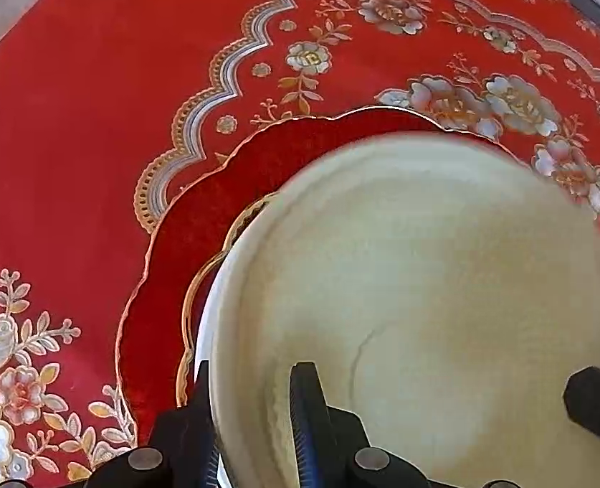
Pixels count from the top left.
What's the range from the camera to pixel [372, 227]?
The camera is 13.9 cm from pixel [372, 227].
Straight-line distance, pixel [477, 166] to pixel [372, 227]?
About 4.3 cm.
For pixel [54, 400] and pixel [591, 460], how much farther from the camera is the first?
Around 5.3 cm, I think.
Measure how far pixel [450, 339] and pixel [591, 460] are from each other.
Just about 7.2 cm.
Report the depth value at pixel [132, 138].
About 22.1 cm.
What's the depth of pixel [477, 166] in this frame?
About 14.1 cm from the camera.
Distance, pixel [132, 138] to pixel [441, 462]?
~21.0 cm
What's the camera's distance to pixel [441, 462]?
13.5 cm, roughly.
